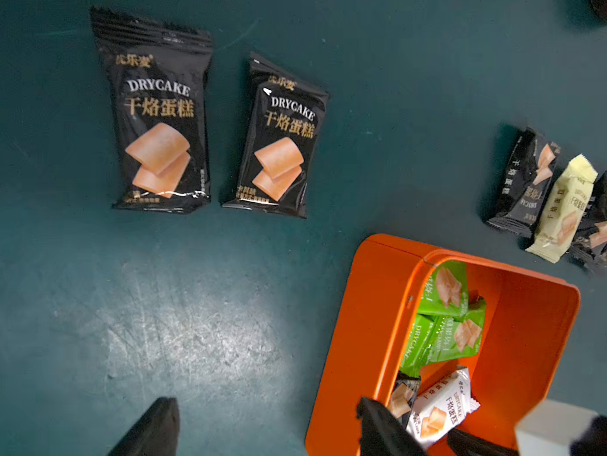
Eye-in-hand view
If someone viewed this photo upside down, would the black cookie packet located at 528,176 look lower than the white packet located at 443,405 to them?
yes
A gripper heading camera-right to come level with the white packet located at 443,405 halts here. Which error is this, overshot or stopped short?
stopped short
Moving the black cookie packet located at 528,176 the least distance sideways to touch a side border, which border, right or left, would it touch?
right
